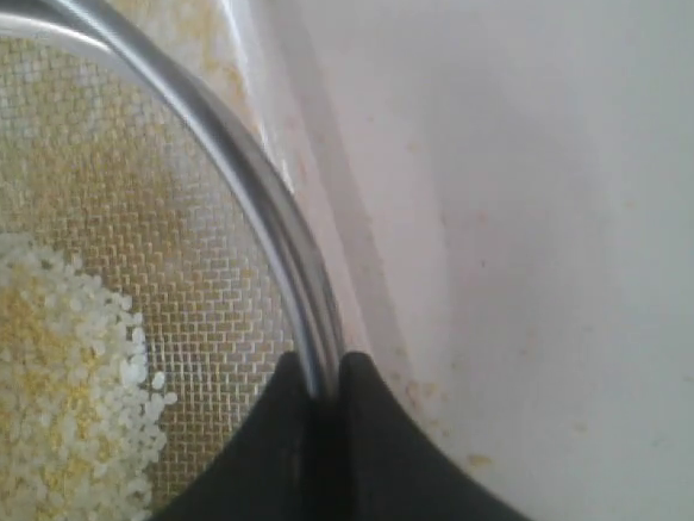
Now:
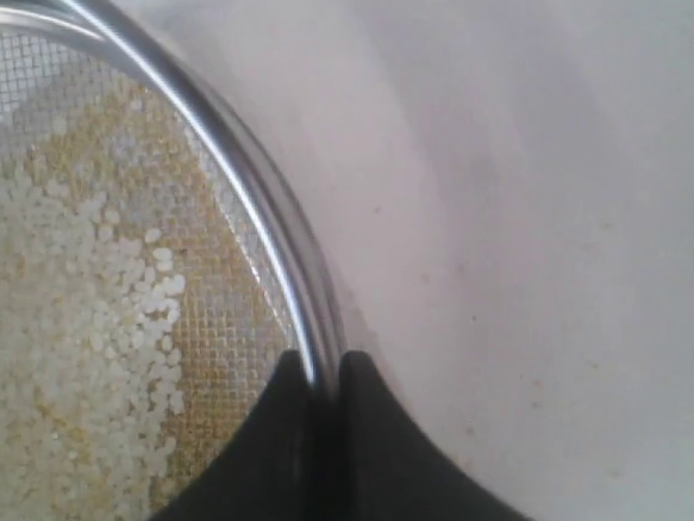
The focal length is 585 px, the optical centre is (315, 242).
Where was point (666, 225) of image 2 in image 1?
[674, 230]
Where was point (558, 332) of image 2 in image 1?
[551, 309]
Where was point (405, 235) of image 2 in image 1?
[427, 189]
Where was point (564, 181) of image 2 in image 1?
[592, 169]
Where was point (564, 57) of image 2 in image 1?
[622, 51]
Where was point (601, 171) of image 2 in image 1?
[629, 167]
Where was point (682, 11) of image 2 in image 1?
out of view
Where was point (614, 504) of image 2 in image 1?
[563, 477]
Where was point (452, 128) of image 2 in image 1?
[499, 94]
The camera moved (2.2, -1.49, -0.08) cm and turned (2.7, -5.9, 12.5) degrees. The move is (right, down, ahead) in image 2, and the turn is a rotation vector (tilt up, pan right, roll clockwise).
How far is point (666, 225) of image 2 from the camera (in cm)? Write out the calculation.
In image 1: (674, 230)
Lens distortion: small
With the camera's turn undone = (674, 230) rotated by (-2.7, 5.9, -12.5) degrees = (752, 168)
Parallax in x = 752 - 666 = 86 px
Pixels from centre = 752 - 315 = 437 px
Depth = (focal length * move right - pixels from centre * move ahead) / parallax = (585 * 2.2 - 437 * (-0.08)) / 86 = (1287 - (-34.96)) / 86 = 1321.96 / 86 = 15.4 cm
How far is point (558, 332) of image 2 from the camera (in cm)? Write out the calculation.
In image 1: (551, 309)
Lens distortion: small
With the camera's turn undone = (551, 309) rotated by (-2.7, 5.9, -12.5) degrees = (638, 278)
Parallax in x = 638 - 558 = 80 px
Pixels from centre = 638 - 315 = 323 px
Depth = (focal length * move right - pixels from centre * move ahead) / parallax = (585 * 2.2 - 323 * (-0.08)) / 80 = (1287 - (-25.84)) / 80 = 1312.84 / 80 = 16.4 cm
